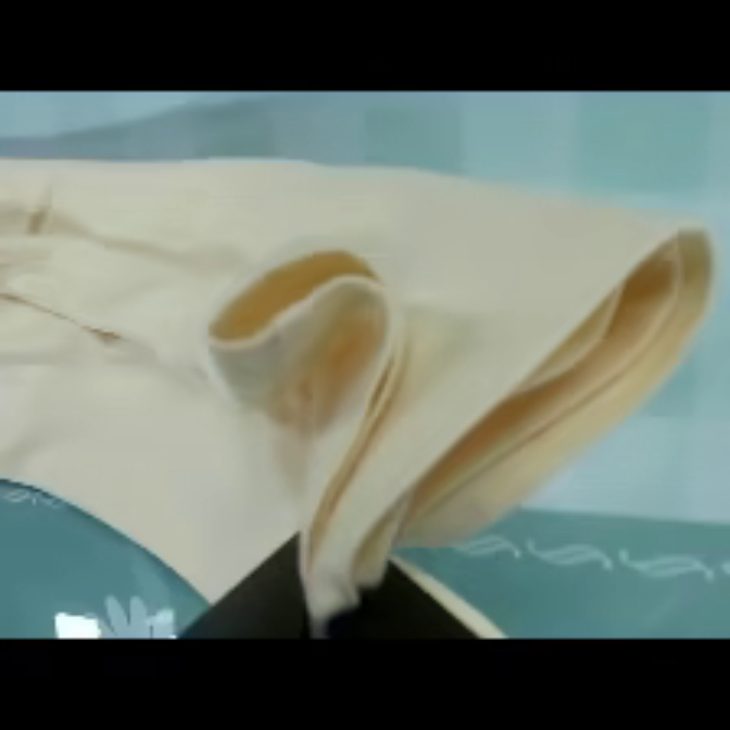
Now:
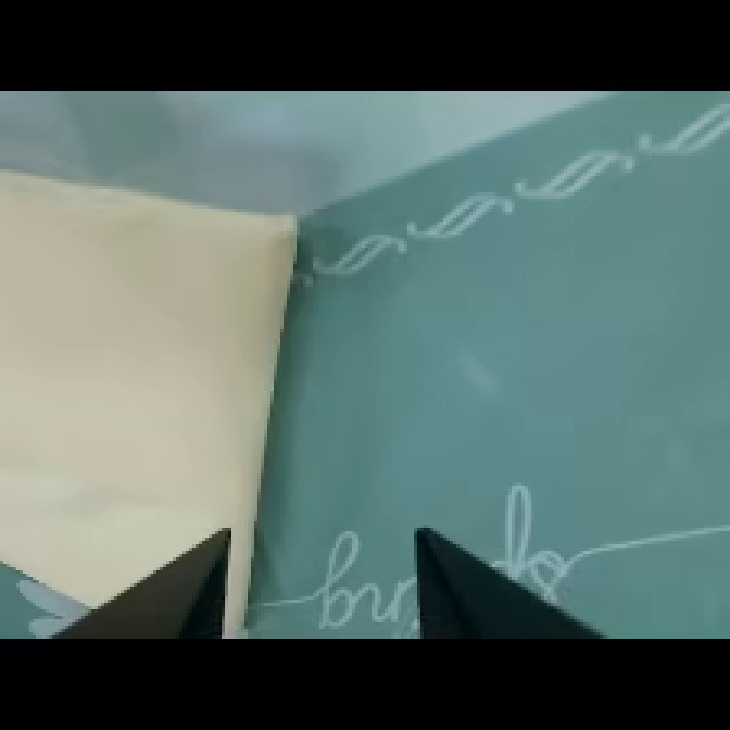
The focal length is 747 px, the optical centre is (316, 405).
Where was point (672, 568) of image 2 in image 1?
out of view
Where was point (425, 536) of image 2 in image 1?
on the gripper
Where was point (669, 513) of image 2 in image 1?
out of view
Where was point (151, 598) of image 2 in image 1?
on the gripper
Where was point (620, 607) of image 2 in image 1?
out of view
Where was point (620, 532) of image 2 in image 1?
out of view
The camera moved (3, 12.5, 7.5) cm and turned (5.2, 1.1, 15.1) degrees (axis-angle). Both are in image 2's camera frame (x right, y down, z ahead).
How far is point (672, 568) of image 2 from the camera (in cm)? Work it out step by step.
In image 1: out of view, so can't triangulate
Depth by eye ≈ 24.2 cm
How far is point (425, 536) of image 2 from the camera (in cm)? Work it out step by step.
In image 1: it moves with the camera, so can't triangulate
Depth by eye ≈ 18.9 cm
